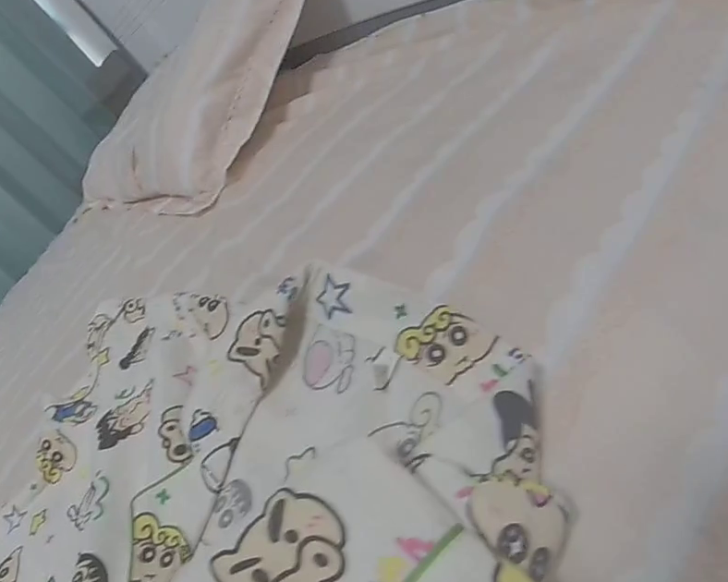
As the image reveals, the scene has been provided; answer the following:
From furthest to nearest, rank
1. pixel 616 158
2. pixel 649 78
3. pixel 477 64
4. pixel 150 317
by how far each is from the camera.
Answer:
1. pixel 477 64
2. pixel 150 317
3. pixel 649 78
4. pixel 616 158

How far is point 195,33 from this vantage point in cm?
64.6

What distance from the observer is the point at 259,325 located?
271 millimetres

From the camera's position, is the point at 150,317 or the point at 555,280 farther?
the point at 150,317

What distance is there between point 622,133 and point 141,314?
1.294ft

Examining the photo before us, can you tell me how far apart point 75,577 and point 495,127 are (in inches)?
16.11

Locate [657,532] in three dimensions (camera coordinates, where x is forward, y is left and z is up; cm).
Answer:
(13.3, -9.9, -7.0)

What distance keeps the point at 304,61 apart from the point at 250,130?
0.265 metres

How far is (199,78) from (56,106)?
121.4 centimetres

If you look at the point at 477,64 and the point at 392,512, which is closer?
the point at 392,512

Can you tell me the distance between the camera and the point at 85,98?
1501 millimetres

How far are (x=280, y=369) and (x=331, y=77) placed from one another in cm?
51.1

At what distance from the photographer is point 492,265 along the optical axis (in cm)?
25.8

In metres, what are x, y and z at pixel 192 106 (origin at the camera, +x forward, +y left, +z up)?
(0.588, 0.205, 0.241)

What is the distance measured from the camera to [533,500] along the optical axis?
0.135 m

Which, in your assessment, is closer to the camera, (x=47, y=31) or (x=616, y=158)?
(x=616, y=158)

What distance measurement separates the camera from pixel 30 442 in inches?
14.92

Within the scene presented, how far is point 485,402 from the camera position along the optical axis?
17.0 centimetres

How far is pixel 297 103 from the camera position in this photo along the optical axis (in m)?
0.651

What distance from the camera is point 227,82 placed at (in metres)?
0.603

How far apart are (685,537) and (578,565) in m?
0.037

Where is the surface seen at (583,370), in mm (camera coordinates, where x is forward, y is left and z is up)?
(189, -89, -28)

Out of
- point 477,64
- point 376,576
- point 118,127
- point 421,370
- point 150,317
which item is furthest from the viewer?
point 118,127
